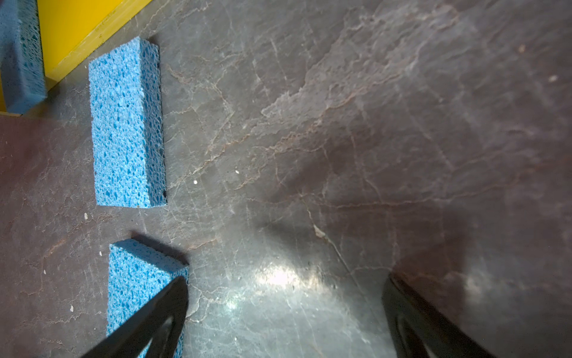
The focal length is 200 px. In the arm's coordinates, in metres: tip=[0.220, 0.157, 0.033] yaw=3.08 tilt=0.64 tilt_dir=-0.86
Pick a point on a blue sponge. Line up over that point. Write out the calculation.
Blue sponge: pixel (127, 124)
Going straight down, the gripper lands at: (298, 267)
Offset right in the image ≈ -0.136 m
Offset up in the image ≈ 0.086 m
Image right, in the arm's axes = (cos(yaw), sin(yaw)) = (cos(3.08), sin(3.08)) = (-0.998, 0.062)
Image up, in the arm's axes = (-sin(yaw), cos(yaw)) = (-0.062, -0.998)
Move = offset right × image right + offset up × image up = -0.136 × (-0.998, 0.062) + 0.086 × (-0.062, -0.998) = (0.130, -0.094) m
New position = tip + move = (0.220, 0.157) + (0.130, -0.094) = (0.350, 0.063) m
Distance to move = √(0.130² + (-0.094)²) = 0.160 m
Lined up to begin with (within 0.02 m)? 0.160 ≥ 0.02, so no
